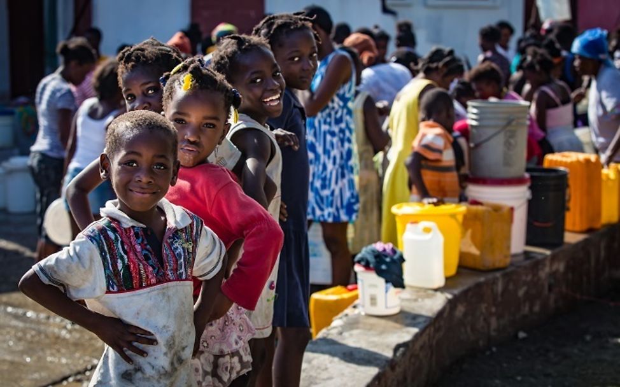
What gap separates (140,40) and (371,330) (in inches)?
387

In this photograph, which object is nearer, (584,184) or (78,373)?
(78,373)

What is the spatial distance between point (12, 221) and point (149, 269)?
24.3ft

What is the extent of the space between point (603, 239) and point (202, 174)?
205 inches

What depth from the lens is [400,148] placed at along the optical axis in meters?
6.45

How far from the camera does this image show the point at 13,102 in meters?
12.7

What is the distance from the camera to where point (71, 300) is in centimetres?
239

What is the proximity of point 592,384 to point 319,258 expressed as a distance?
6.40 ft

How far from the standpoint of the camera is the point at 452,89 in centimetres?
834

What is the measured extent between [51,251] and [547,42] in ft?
18.2

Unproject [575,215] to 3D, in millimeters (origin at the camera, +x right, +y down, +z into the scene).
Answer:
(2034, 168, 7012)

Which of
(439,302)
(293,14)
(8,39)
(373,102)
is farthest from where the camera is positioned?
(8,39)

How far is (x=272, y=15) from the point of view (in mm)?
4074

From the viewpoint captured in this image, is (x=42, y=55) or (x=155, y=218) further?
(x=42, y=55)

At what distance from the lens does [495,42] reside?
1099 centimetres

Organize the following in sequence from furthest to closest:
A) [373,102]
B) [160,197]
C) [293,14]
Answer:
1. [373,102]
2. [293,14]
3. [160,197]

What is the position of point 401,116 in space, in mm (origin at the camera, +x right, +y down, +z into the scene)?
(643, -536, 6406)

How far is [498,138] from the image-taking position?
603 cm

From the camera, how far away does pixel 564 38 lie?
11164mm

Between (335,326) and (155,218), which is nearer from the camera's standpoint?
(155,218)

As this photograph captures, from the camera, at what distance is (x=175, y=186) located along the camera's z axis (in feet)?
9.31

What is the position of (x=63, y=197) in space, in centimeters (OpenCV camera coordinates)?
(-163, 3, 604)

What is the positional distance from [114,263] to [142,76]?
1004 millimetres
